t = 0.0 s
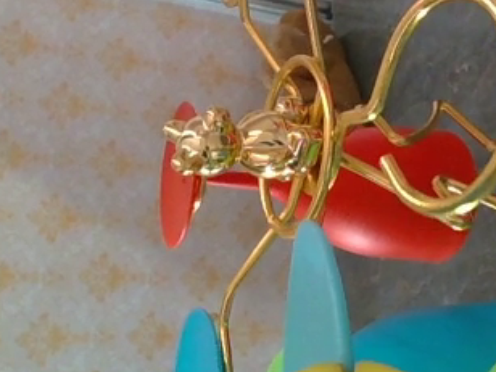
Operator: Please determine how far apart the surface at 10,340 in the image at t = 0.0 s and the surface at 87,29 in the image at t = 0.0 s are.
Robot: about 39.4 centimetres
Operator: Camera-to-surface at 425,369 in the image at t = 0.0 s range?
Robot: about 28.3 centimetres
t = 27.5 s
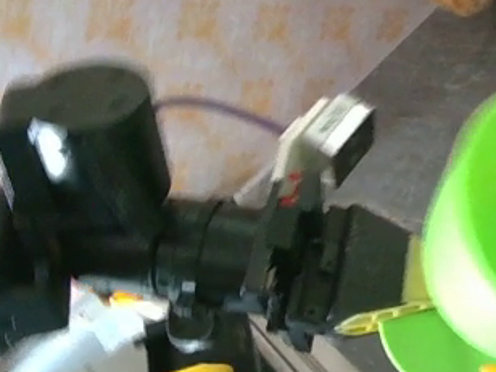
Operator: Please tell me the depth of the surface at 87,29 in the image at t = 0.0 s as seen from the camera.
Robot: about 86.1 centimetres
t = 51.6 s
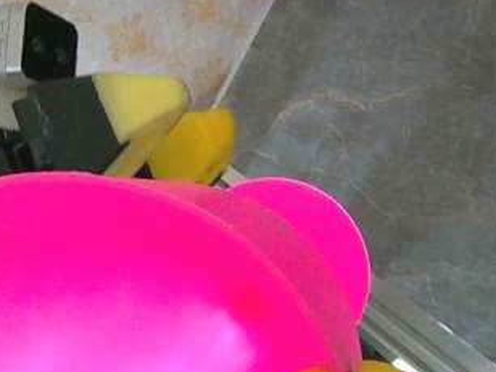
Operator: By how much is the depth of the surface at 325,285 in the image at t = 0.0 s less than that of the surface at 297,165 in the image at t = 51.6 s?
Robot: 51.5 centimetres
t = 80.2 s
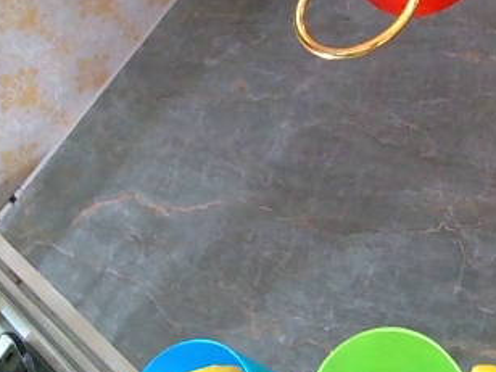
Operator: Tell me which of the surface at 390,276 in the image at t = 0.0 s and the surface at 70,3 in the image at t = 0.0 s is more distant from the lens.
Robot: the surface at 70,3 in the image at t = 0.0 s
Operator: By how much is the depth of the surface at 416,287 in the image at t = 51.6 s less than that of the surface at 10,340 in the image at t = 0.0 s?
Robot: 28.2 centimetres
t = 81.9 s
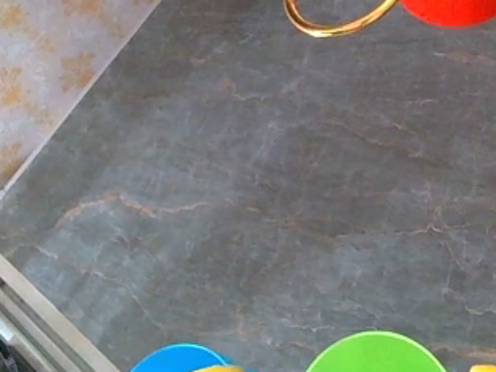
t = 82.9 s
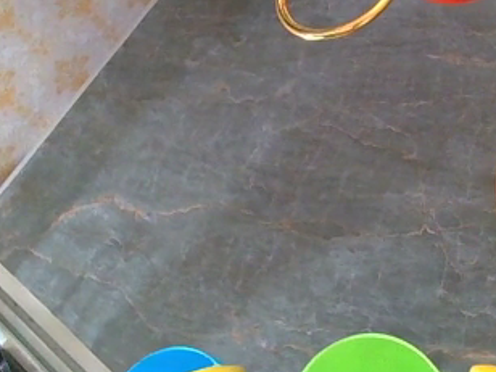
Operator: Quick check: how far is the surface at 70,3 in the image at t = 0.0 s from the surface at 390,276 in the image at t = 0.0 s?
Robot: about 54.0 centimetres
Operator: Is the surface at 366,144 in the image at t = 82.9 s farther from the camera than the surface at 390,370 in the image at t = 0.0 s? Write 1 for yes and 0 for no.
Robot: 1
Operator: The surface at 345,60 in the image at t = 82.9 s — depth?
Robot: about 59.7 centimetres
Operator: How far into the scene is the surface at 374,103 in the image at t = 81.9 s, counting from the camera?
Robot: about 56.1 centimetres
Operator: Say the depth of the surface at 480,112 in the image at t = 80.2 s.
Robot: about 51.1 centimetres
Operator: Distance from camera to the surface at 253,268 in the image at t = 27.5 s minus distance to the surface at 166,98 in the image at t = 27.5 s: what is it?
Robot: about -42.9 centimetres
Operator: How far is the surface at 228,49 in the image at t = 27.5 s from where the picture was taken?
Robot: about 72.5 centimetres
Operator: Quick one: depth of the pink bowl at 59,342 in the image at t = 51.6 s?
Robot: about 13.5 centimetres
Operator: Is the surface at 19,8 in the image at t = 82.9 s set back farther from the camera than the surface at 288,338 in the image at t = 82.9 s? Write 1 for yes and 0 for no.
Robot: 1
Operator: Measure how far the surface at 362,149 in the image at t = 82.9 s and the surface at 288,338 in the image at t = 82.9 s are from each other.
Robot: about 17.3 centimetres
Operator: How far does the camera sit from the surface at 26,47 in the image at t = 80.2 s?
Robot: about 76.6 centimetres
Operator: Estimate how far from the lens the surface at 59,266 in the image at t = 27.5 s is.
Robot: about 33.5 centimetres
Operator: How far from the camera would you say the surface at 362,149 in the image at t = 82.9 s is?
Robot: about 54.7 centimetres
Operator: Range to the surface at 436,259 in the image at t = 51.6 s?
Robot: about 49.1 centimetres
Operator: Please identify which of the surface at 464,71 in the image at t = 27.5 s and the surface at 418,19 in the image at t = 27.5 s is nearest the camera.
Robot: the surface at 464,71 in the image at t = 27.5 s
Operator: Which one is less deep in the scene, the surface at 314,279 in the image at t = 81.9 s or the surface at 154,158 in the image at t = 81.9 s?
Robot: the surface at 314,279 in the image at t = 81.9 s
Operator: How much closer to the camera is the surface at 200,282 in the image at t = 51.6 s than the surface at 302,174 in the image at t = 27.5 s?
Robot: 18.5 centimetres
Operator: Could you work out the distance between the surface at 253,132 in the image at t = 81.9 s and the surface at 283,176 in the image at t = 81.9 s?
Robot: about 6.3 centimetres
